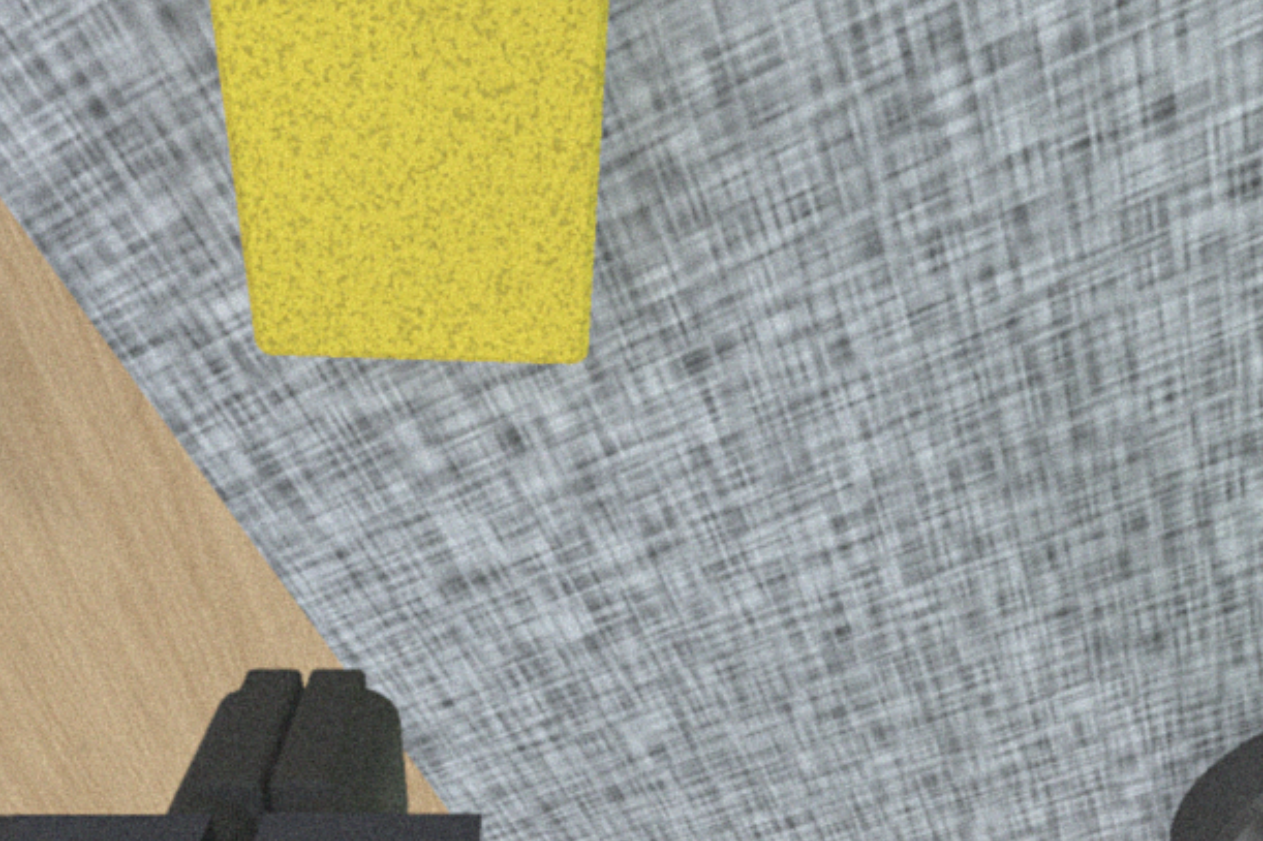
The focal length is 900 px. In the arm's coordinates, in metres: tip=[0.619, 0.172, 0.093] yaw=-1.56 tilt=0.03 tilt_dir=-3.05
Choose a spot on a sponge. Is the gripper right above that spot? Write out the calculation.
Sponge: at (416, 162)
Where the gripper would land: (430, 372)
Gap right in the picture ≈ 0.003 m
Gap up in the picture ≈ 0.052 m
Picture right, in the arm's axes = (cos(yaw), sin(yaw)) = (cos(-1.56), sin(-1.56)) = (0.011, -1.000)
Picture up, in the arm's axes = (-sin(yaw), cos(yaw)) = (1.000, 0.011)
Move = gap right × picture right + gap up × picture up = 0.003 × (0.011, -1.000) + 0.052 × (1.000, 0.011) = (0.052, -0.002) m
New position = tip + move = (0.619, 0.172) + (0.052, -0.002) = (0.671, 0.170) m
Distance to move = √(0.052² + (-0.002)²) = 0.052 m
Lined up (within 0.02 m)? 0.052 ≥ 0.02, so no
